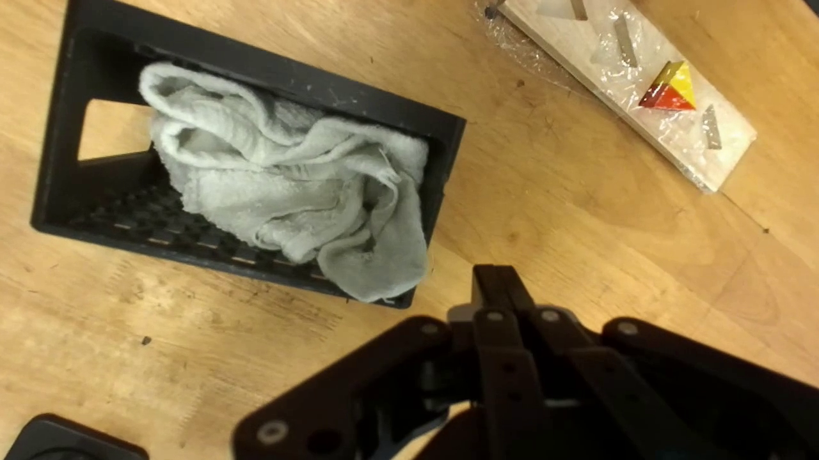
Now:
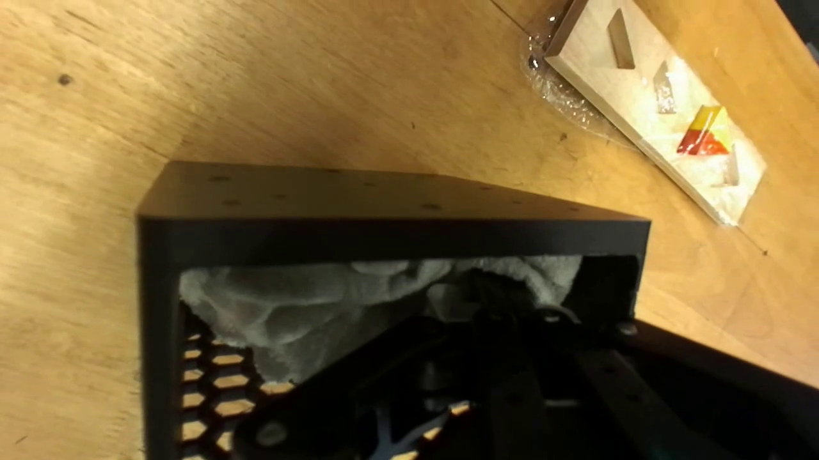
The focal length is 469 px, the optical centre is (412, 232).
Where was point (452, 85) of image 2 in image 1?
[409, 27]
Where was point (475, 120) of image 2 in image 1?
[430, 60]
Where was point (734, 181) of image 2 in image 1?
[715, 145]
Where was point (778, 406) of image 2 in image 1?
on the gripper
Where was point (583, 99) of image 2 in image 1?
[539, 49]
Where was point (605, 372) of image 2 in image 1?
on the gripper
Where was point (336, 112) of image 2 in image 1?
[303, 43]
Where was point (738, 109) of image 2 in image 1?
[725, 74]
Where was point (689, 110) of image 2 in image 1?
[653, 65]
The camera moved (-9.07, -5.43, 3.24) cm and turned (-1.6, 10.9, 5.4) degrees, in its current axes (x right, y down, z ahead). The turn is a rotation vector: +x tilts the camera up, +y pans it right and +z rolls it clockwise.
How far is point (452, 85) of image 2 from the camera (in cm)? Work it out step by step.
In image 1: (409, 27)
Lens distortion: small
Corrected for the turn = (409, 27) rotated by (1.6, -10.9, -5.4) degrees = (297, 12)
Disparity in x = 297 - 452 = -155 px
Pixels from centre = 297 - 412 = -115 px
Depth = (focal length * move right - pixels from centre * move ahead) / disparity = (469 * (-9.07) - (-115) * 3.24) / (-155) = (-4253.83 - (-372.6)) / (-155) = -3881.23 / (-155) = 25.0 cm
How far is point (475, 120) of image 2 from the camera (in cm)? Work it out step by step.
In image 1: (430, 60)
Lens distortion: small
Corrected for the turn = (430, 60) rotated by (1.6, -10.9, -5.4) degrees = (323, 46)
Disparity in x = 323 - 475 = -152 px
Pixels from centre = 323 - 412 = -89 px
Depth = (focal length * move right - pixels from centre * move ahead) / disparity = (469 * (-9.07) - (-89) * 3.24) / (-152) = (-4253.83 - (-288.36)) / (-152) = -3965.47 / (-152) = 26.1 cm
